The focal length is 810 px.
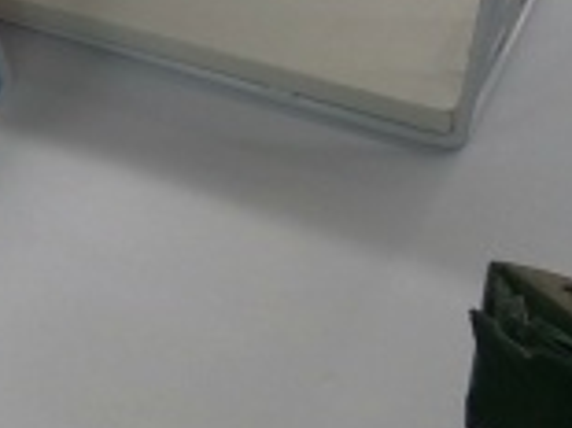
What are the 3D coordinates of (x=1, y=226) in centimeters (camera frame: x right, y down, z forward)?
(-9.2, 0.4, 25.0)

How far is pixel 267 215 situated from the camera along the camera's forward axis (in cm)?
25.0

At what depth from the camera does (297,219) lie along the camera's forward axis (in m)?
0.249

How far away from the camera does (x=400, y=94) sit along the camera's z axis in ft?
0.844

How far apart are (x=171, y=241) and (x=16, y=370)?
6.1cm

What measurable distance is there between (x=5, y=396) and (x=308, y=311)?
0.089 metres

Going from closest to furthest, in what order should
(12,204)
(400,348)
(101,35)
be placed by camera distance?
(400,348), (12,204), (101,35)

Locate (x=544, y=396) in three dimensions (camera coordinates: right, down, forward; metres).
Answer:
(0.027, 0.020, 0.091)

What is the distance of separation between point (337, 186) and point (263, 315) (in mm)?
51

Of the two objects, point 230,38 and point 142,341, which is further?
point 230,38

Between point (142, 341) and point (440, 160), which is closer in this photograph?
point (142, 341)

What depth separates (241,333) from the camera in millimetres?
225

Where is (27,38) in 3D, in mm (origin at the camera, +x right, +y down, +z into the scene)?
(-100, -68, 303)

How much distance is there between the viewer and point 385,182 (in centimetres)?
25.6

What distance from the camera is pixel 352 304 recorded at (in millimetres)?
231

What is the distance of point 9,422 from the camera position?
8.25 inches

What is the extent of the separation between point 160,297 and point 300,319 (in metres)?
0.041

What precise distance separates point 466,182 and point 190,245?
0.278 feet

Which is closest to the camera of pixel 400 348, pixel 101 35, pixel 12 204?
pixel 400 348

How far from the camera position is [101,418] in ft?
0.690

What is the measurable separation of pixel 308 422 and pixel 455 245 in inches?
2.72

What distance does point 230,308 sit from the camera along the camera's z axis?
0.230 m

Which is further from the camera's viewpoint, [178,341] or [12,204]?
[12,204]
